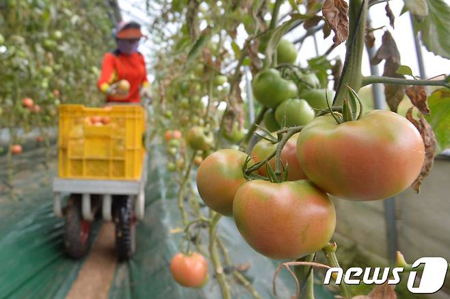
Prompt: Set the gripper width for the green tomato at pixel (272, 88): how wide is it?
Response: A grasp on the green tomato at pixel (272, 88) requires a jaw opening of about 5.8 cm.

Prompt: Estimate depth: the green tomato at pixel (272, 88).
Response: The camera's distance to the green tomato at pixel (272, 88) comes out to 50.3 cm.

